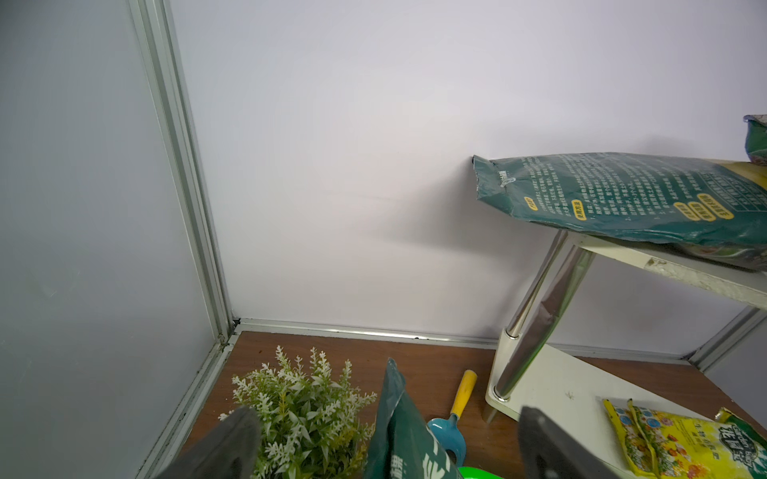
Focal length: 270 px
If the gripper moves 200 mm in the direction it points, is it still short of the plant at pixel (303, 410), or not? Reply YES or NO. Answer: NO
The gripper must shift which way to line up with the plant at pixel (303, 410), left or right? Answer: Easy: left.
Robot, how far up or down in your own frame do you need to shift to line up with the plant at pixel (303, 410), in mm? Answer: Just 155 mm down.
Please report the left/right offset of the trowel at pixel (460, 402) from the gripper. In mm, please. Answer: Probably 133 mm right.
